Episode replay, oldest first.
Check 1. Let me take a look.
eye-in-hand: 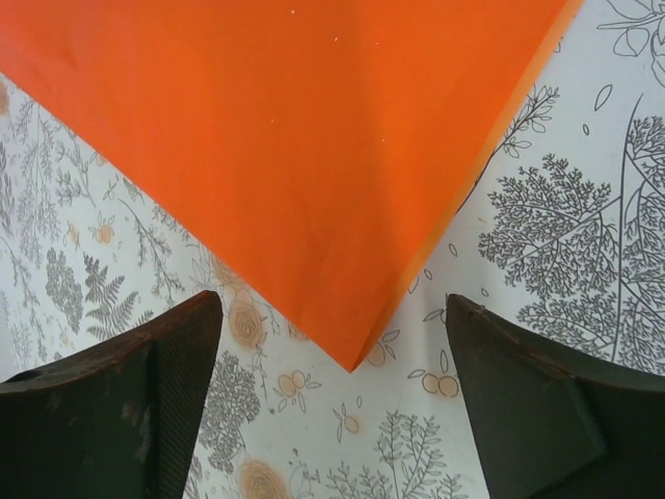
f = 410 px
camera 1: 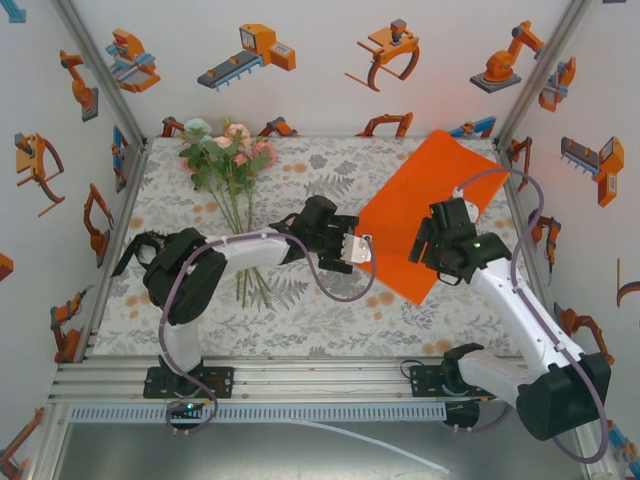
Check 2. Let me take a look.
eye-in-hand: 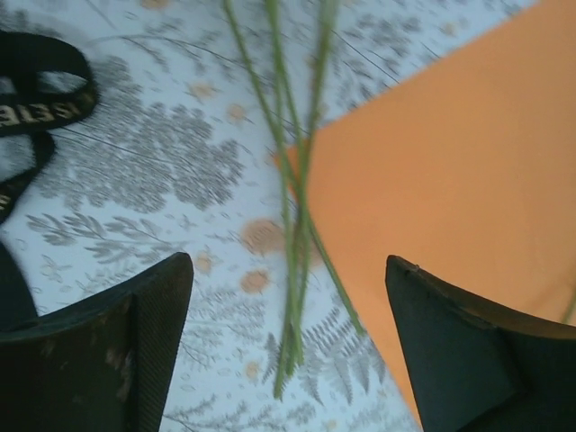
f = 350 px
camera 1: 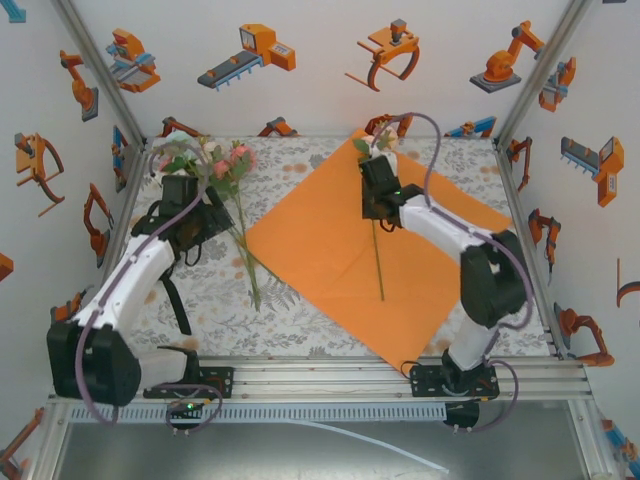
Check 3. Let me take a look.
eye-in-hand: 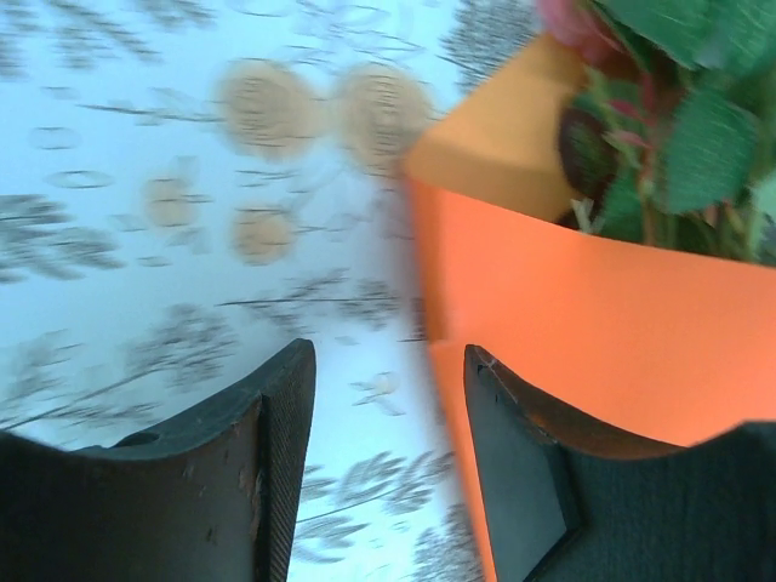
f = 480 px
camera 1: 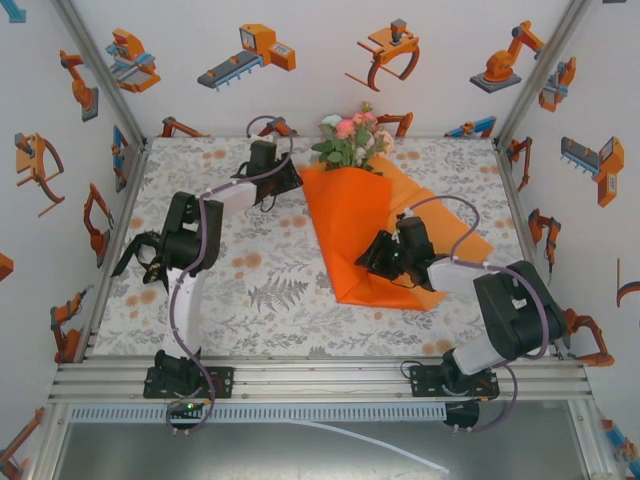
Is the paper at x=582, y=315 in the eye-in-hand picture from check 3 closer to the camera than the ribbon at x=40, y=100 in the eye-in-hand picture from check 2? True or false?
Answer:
True
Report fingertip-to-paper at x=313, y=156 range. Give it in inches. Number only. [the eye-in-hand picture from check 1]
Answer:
3.3
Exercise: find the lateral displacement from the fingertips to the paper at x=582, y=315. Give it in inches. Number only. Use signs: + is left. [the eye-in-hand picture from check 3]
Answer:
-2.7
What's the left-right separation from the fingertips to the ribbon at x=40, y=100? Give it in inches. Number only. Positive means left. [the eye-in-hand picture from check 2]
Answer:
+6.0
